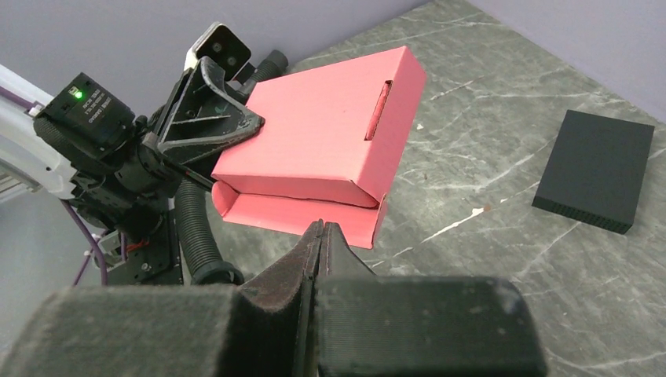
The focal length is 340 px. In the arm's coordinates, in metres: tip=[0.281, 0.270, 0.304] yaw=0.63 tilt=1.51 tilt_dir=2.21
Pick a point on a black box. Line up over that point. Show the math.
Black box: at (588, 192)
Spot straight below the gripper: (394, 357)
Gap right in the image ≈ 0.252 m
Gap up in the image ≈ 0.165 m
Image right, in the arm's axes = (cos(yaw), sin(yaw)) = (cos(0.63), sin(0.63)) = (0.808, 0.589)
Image up, in the arm's axes = (-sin(yaw), cos(yaw)) = (-0.589, 0.808)
Move = gap right * image right + gap up * image up = 0.252 * (0.808, 0.589) + 0.165 * (-0.589, 0.808) = (0.106, 0.282) m
New position = tip + move = (0.281, 0.270) + (0.106, 0.282) = (0.387, 0.552) m
Distance to move = sqrt(0.106^2 + 0.282^2) = 0.301 m
Lined up already (within 0.02 m)? 0.301 >= 0.02, so no
